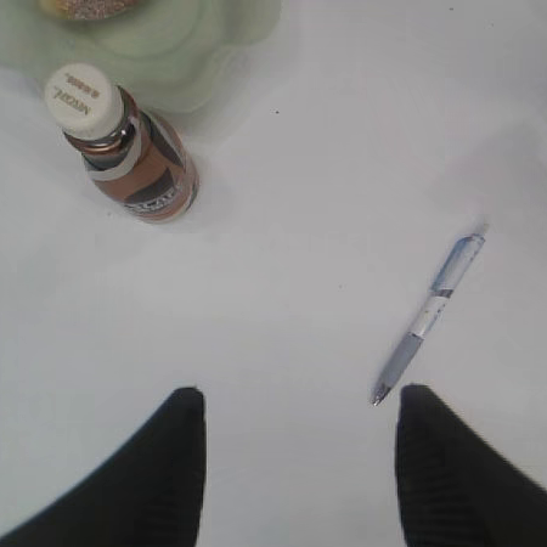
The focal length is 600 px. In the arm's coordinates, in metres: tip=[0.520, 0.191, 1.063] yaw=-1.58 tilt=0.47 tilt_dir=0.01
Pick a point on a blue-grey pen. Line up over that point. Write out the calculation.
Blue-grey pen: at (468, 246)
Going straight down, the gripper lands at: (299, 362)
Gap right in the picture: about 0.117 m
Gap up in the picture: about 0.081 m
Picture right, in the arm's axes = (cos(yaw), sin(yaw)) = (cos(-1.58), sin(-1.58)) = (-0.009, -1.000)
Picture up, in the arm's axes = (-sin(yaw), cos(yaw)) = (1.000, -0.009)
Move = gap right * picture right + gap up * picture up = 0.117 * (-0.009, -1.000) + 0.081 * (1.000, -0.009) = (0.080, -0.118) m
Target = tip + move = (0.520, 0.191) + (0.080, -0.118) = (0.600, 0.073) m
Distance to move = sqrt(0.080^2 + (-0.118)^2) = 0.143 m
Lined up to begin with (within 0.02 m)? 0.143 >= 0.02, so no
